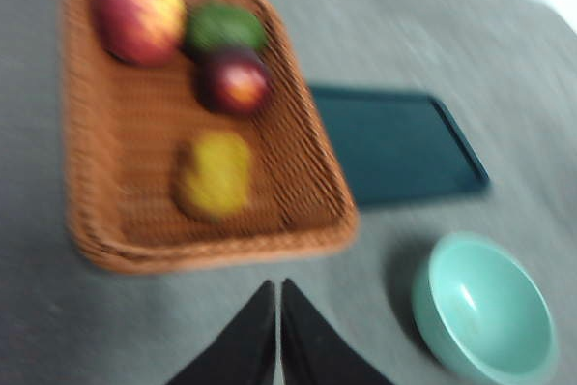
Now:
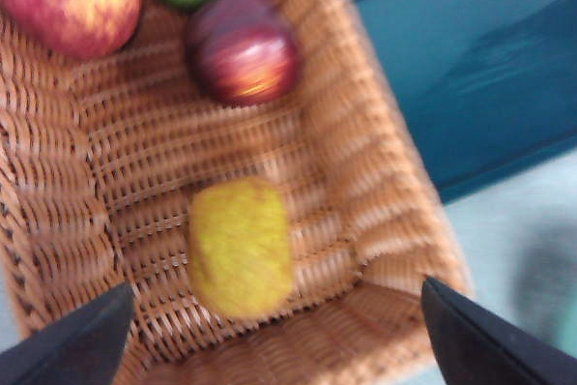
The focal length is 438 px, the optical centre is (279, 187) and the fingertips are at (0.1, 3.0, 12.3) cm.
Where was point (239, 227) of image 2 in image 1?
[226, 148]
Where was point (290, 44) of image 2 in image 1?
[266, 77]
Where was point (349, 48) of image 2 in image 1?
[300, 90]
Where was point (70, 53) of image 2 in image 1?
[125, 55]
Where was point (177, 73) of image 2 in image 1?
[185, 93]
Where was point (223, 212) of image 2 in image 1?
[215, 139]
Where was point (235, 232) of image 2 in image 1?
[223, 150]
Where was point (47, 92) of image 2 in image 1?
[105, 72]
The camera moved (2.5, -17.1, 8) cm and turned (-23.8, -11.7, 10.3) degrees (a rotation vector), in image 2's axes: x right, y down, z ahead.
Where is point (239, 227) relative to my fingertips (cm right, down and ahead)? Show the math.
Match in image 1: (226, 148)
Lens distortion: small
Without the rotation = (226, 148) rotated by (23.8, 11.7, -10.3) degrees = (291, -50)
Parallax in y = -50 - 227 = -277 px
Pixels from centre = -50 - 187 = -237 px
Depth = (focal length × move down - pixels from centre × move ahead) / parallax = (438 × (-17.1) - (-237) × 8) / (-277) = (-7489.8 - (-1896)) / (-277) = -5593.8 / (-277) = 20.2 cm
Right of the camera = (x - centre x) × depth / focal length = (239 - 279) × 20.2 / 438 = -1.8 cm
Down from the camera = (y - centre y) × depth / focal length = (227 - 187) × 20.2 / 438 = 1.8 cm
Offset = (right, down, depth) - fingertips = (-1.8, 1.8, 20.2) - (0.1, 3.0, 12.3) = (-1.9, -1.2, 7.9) cm
If I closed now, would that point be between the fingertips? no
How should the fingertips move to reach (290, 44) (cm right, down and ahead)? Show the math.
Match in image 1: (266, 77)
Lens distortion: small
Without the rotation = (266, 77) rotated by (23.8, 11.7, -10.3) degrees = (321, -160)
Parallax in y = -160 - 44 = -204 px
Pixels from centre = -160 - 187 = -347 px
Depth = (focal length × move down - pixels from centre × move ahead) / parallax = (438 × (-17.1) - (-347) × 8) / (-204) = (-7489.8 - (-2776)) / (-204) = -4713.8 / (-204) = 23.1 cm
Right of the camera = (x - centre x) × depth / focal length = (290 - 279) × 23.1 / 438 = 0.6 cm
Down from the camera = (y - centre y) × depth / focal length = (44 - 187) × 23.1 / 438 = -7.5 cm
Offset = (right, down, depth) - fingertips = (0.6, -7.5, 23.1) - (0.1, 3.0, 12.3) = (0.5, -10.5, 10.8) cm
If I closed now, would that point be between the fingertips? no
